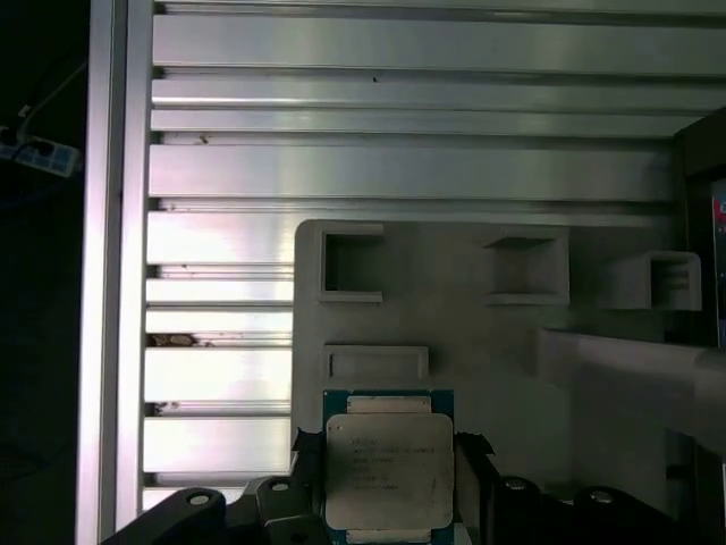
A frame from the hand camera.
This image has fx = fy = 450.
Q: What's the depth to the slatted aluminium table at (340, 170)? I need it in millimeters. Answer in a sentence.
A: The camera is separated from the slatted aluminium table at (340, 170) by 267 mm.
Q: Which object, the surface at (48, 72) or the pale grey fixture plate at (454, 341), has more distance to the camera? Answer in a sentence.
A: Between the surface at (48, 72) and the pale grey fixture plate at (454, 341), the one lying at greater depth is the surface at (48, 72).
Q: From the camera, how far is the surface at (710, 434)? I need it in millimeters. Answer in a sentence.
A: The estimated depth of the surface at (710, 434) from the camera is 129 mm.
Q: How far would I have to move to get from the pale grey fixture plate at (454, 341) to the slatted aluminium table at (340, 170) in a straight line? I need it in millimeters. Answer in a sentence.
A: The direct distance between the pale grey fixture plate at (454, 341) and the slatted aluminium table at (340, 170) works out to 119 mm.
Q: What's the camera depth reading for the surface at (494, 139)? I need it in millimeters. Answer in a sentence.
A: The estimated depth of the surface at (494, 139) from the camera is 271 mm.
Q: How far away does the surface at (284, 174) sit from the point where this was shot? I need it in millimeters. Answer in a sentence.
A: The depth of the surface at (284, 174) is 266 mm.
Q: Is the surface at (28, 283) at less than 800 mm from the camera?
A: no
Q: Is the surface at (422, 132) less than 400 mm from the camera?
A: yes
